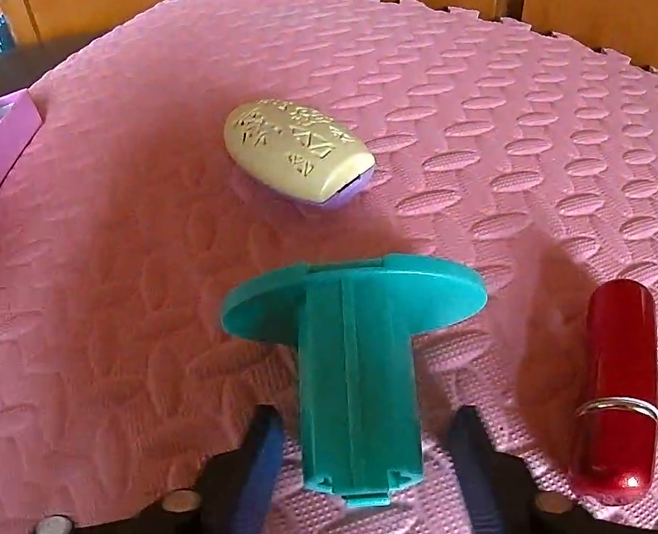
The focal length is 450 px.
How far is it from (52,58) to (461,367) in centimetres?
64.0

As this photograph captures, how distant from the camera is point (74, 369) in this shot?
5.65 inches

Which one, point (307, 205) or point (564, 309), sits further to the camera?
point (307, 205)

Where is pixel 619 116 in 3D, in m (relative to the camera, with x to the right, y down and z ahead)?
(0.180, -0.100, 0.227)

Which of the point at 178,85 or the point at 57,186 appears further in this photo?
the point at 178,85

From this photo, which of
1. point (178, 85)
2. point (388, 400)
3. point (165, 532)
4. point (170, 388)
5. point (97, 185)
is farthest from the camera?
point (178, 85)

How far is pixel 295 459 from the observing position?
12.1cm

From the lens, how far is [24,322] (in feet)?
0.518

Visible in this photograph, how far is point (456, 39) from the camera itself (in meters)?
0.291

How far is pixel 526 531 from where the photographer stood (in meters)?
0.064

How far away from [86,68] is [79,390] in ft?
1.021

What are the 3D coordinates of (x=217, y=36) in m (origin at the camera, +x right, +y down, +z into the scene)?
(-0.094, -0.188, 0.321)

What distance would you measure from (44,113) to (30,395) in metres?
0.241

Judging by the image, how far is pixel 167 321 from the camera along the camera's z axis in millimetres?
155

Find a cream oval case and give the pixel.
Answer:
[295,153]

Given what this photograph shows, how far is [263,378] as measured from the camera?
0.453 ft

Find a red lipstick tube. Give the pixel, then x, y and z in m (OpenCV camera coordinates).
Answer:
(617, 395), at (0.079, 0.034, 0.100)

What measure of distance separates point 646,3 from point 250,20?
13.20 inches

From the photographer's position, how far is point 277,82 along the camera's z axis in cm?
25.7
